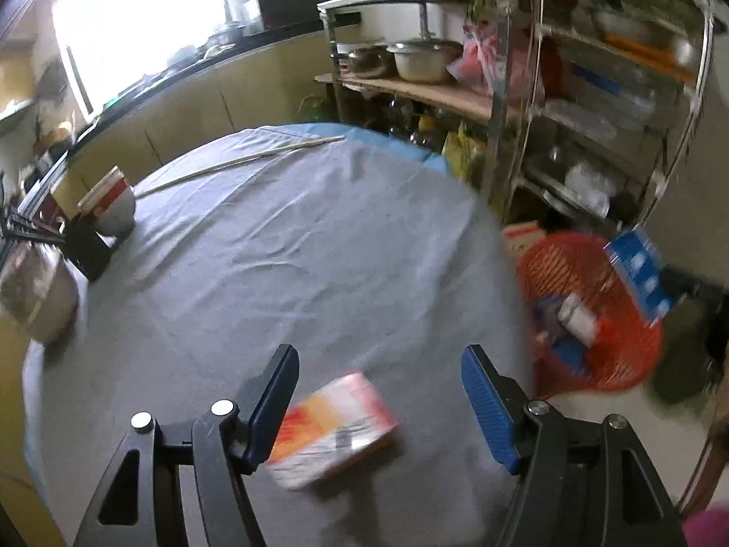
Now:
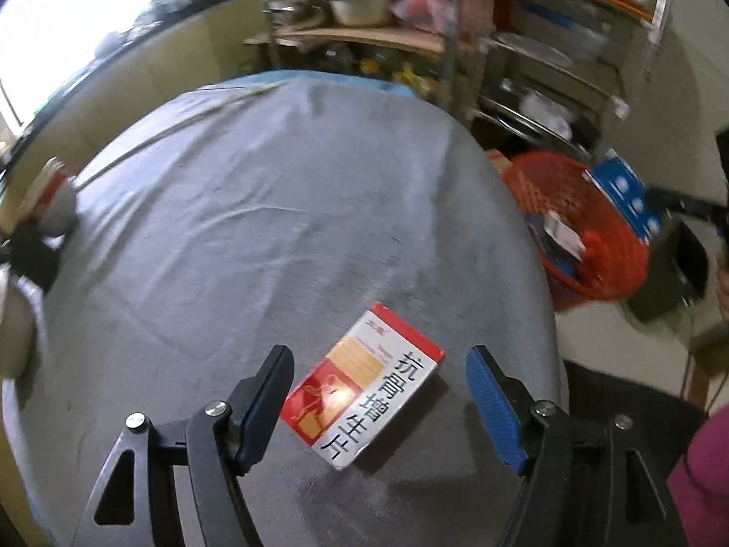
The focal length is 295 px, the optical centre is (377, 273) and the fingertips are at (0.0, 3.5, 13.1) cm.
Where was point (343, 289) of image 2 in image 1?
[336, 353]
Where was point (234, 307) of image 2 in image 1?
[249, 344]
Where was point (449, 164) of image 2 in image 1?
[461, 247]
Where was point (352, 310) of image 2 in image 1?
[339, 371]
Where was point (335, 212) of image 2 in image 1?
[348, 281]
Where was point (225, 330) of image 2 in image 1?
[237, 362]
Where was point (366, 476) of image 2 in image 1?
[319, 501]
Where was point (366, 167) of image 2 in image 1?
[385, 240]
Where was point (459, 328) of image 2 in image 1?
[427, 403]
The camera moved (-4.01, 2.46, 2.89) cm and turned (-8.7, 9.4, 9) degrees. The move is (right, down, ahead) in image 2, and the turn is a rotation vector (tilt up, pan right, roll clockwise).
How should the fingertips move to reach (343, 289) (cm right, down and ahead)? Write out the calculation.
Match in image 1: (336, 353)
Lens distortion: small
With the camera's turn undone = (336, 353) rotated by (8.7, -9.4, -9) degrees = (297, 318)
Parallax in x = 297 - 343 = -46 px
Pixels from centre = 297 - 377 = -80 px
Depth = (focal length * move right - pixels from centre * move ahead) / parallax = (295 * (-4.01) - (-80) * 2.89) / (-46) = (-1182.95 - (-231.2)) / (-46) = -951.75 / (-46) = 20.7 cm
Right of the camera = (x - centre x) * depth / focal length = (343 - 377) * 20.7 / 295 = -2.4 cm
Down from the camera = (y - centre y) * depth / focal length = (289 - 273) * 20.7 / 295 = 1.1 cm
Offset = (right, down, depth) - fingertips = (-2.4, 1.1, 20.7) - (0.0, 3.5, 13.1) = (-2.4, -2.4, 7.6) cm
Would the fingertips close on that exact spot? no
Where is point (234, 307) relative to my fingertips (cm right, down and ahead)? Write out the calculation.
Match in image 1: (249, 344)
Lens distortion: small
With the camera's turn undone = (249, 344) rotated by (8.7, -9.4, -9) degrees = (202, 326)
Parallax in x = 202 - 234 = -32 px
Pixels from centre = 202 - 377 = -175 px
Depth = (focal length * move right - pixels from centre * move ahead) / parallax = (295 * (-4.01) - (-175) * 2.89) / (-32) = (-1182.95 - (-505.75)) / (-32) = -677.2 / (-32) = 21.2 cm
Right of the camera ~ -11.3 cm
Down from the camera ~ 2.7 cm
Offset = (right, down, depth) - fingertips = (-11.3, 2.7, 21.2) - (0.0, 3.5, 13.1) = (-11.3, -0.8, 8.1) cm
Would the fingertips close on that exact spot? no
